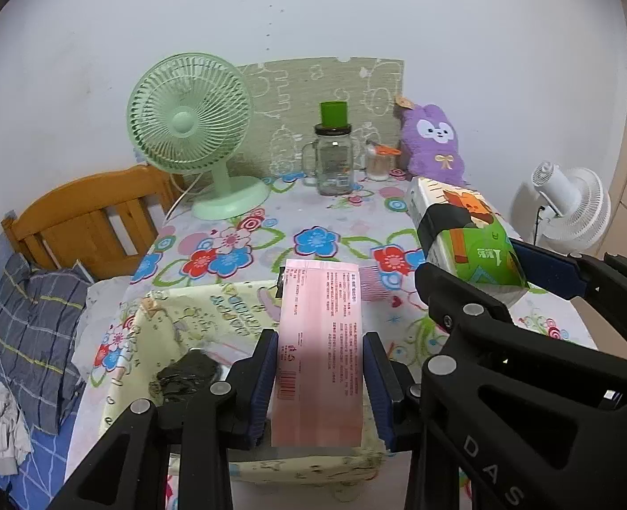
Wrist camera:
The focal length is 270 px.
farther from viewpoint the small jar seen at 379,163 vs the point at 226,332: the small jar seen at 379,163
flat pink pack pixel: 321,294
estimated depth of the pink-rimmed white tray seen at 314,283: pink-rimmed white tray not visible
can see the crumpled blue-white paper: nope
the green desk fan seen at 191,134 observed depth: 36.8 cm
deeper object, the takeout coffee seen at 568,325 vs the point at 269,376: no takeout coffee in this image
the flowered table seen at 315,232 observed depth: 45.5 cm
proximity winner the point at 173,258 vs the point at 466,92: the point at 173,258
